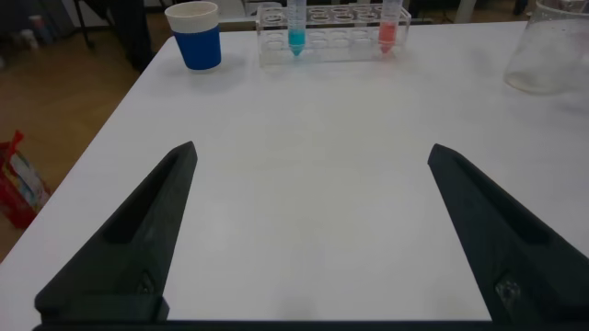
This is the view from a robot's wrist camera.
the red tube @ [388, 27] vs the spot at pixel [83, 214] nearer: The spot at pixel [83, 214].
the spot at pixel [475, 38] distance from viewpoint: 56.5 cm.
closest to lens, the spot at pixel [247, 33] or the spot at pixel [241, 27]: The spot at pixel [247, 33].
